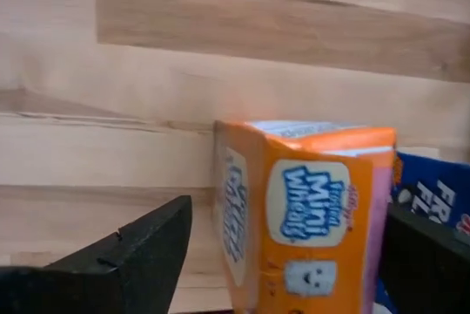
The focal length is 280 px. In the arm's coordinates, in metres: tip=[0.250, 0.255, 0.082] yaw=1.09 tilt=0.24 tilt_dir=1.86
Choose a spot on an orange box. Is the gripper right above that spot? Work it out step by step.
Orange box: at (303, 170)
Spot straight below the gripper: (278, 206)
Offset right in the picture ≈ -0.003 m
Offset up in the picture ≈ 0.023 m
Picture right, in the arm's axes = (cos(yaw), sin(yaw)) = (cos(1.09), sin(1.09)) = (0.462, 0.887)
Picture up, in the arm's axes = (-sin(yaw), cos(yaw)) = (-0.887, 0.462)
Move = offset right × picture right + offset up × picture up = -0.003 × (0.462, 0.887) + 0.023 × (-0.887, 0.462) = (-0.022, 0.008) m
New position = tip + move = (0.250, 0.255) + (-0.022, 0.008) = (0.228, 0.263) m
Distance to move = √((-0.022)² + 0.008²) = 0.023 m
Lined up (within 0.02 m)? 0.023 ≥ 0.02, so no
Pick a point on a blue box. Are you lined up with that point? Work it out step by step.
Blue box: at (467, 196)
Spot straight below the gripper: (278, 206)
Offset right in the picture ≈ 0.073 m
Offset up in the picture ≈ 0.004 m
Picture right, in the arm's axes = (cos(yaw), sin(yaw)) = (cos(1.09), sin(1.09)) = (0.462, 0.887)
Picture up, in the arm's axes = (-sin(yaw), cos(yaw)) = (-0.887, 0.462)
Move = offset right × picture right + offset up × picture up = 0.073 × (0.462, 0.887) + 0.004 × (-0.887, 0.462) = (0.030, 0.067) m
New position = tip + move = (0.250, 0.255) + (0.030, 0.067) = (0.280, 0.322) m
Distance to move = √(0.030² + 0.067²) = 0.073 m
Lined up (within 0.02 m)? 0.073 ≥ 0.02, so no
